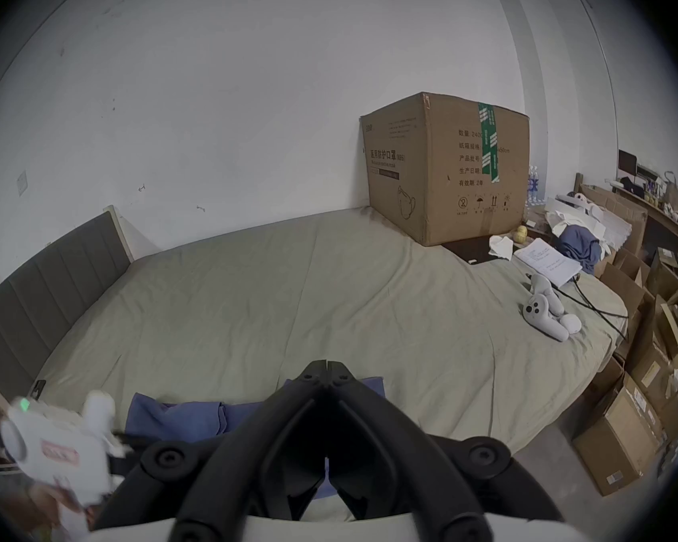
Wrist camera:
### I want to know how far pixel (435, 406) is from the camera. Answer in inches. Round it.
It's about 11 inches away.

### Camera-to-pixel (412, 167) range, in inches? Round it.
About 27 inches.

### distance from pixel (195, 307) to pixel (462, 361), in inches? Round it.
Estimated: 25 inches.

### From the camera, how far is pixel (195, 307), in inches? Round it.
Around 21 inches.

### Estimate how far from the lens pixel (489, 324) is. Answer in inches. Round it.
The depth is 16 inches.

